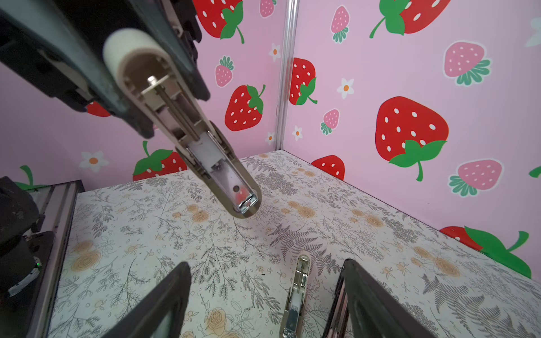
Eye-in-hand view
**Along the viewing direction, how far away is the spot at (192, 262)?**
34.6 centimeters

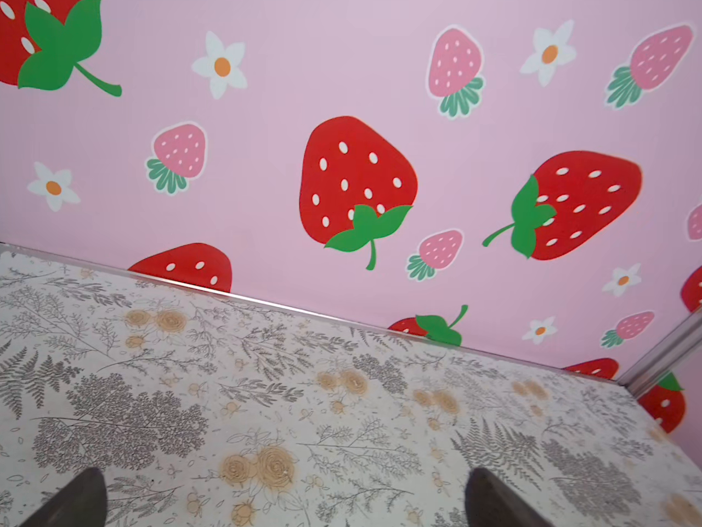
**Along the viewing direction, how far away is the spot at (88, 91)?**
39.2 centimeters

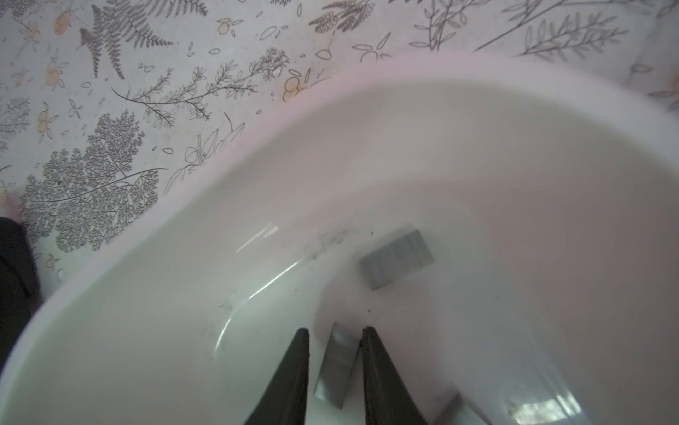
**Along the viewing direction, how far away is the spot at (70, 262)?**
15.4 centimeters

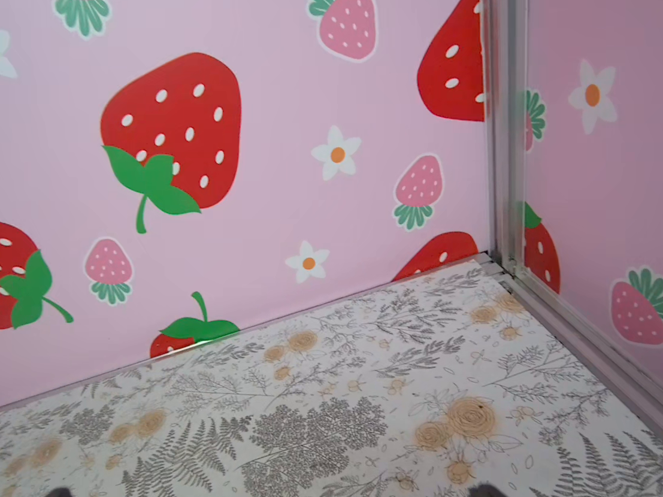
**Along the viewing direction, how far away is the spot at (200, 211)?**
52.9 centimeters

